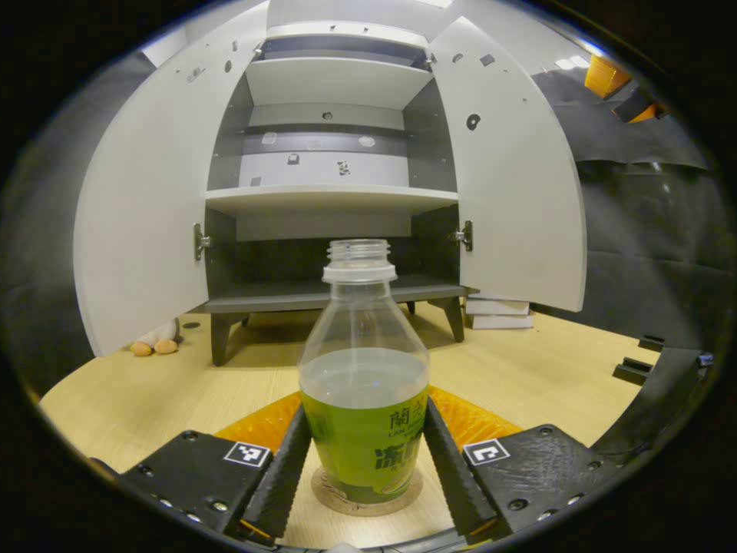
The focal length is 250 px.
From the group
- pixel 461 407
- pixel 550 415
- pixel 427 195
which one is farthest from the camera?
pixel 427 195

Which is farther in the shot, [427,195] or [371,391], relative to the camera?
[427,195]

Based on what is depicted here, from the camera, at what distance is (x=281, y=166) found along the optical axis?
22.01 inches

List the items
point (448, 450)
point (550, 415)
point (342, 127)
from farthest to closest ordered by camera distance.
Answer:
point (342, 127), point (550, 415), point (448, 450)

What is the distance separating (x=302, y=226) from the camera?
57.4 centimetres

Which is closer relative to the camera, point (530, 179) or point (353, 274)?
point (353, 274)

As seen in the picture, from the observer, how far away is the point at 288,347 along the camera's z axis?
1.498 ft

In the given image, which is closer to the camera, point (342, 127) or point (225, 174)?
point (225, 174)

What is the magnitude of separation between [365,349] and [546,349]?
1.598 ft

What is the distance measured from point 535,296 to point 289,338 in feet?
1.568

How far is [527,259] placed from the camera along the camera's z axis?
280 mm

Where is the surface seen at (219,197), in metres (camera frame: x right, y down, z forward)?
(-0.226, -0.136, 0.301)

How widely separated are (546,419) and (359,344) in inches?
12.08

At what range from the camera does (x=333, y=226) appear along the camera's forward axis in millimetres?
595

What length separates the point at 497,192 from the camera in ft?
1.039

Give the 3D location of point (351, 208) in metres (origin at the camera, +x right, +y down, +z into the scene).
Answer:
(-0.037, -0.166, 0.505)

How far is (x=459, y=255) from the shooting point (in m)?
0.439

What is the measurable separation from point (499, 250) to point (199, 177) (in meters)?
0.467

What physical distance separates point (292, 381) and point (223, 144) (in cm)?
51.8

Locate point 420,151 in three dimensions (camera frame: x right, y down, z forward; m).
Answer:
(0.137, -0.378, 0.559)

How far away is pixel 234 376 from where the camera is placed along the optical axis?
32.6 centimetres

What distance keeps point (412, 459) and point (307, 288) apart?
1.317ft

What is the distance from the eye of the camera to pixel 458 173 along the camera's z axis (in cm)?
40.8
